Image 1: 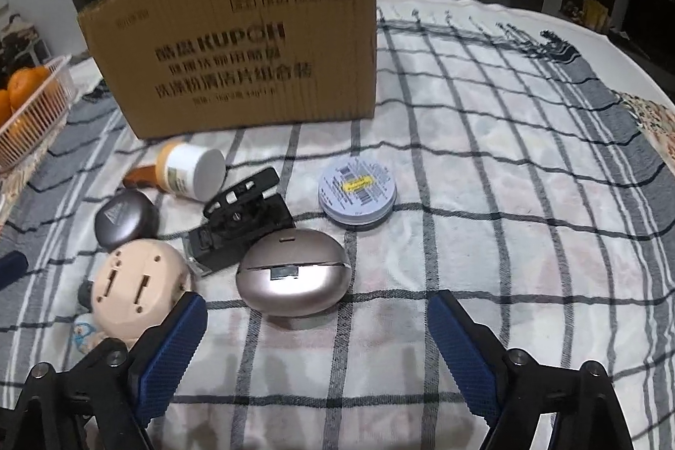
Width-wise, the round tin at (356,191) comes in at 0.049 m.
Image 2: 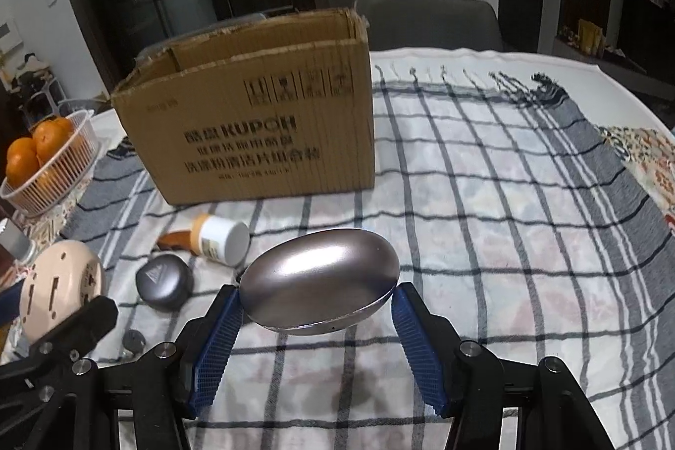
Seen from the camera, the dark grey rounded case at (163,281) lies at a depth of 0.233 m.
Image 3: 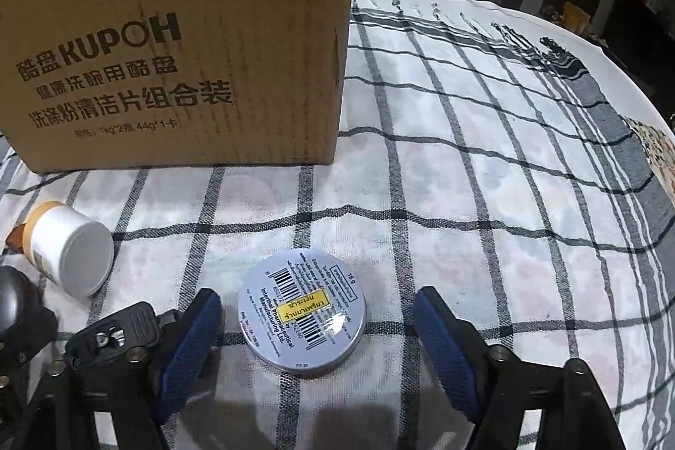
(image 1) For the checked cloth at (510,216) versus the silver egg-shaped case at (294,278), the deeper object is the checked cloth.
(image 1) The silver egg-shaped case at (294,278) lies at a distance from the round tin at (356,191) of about 0.068 m.
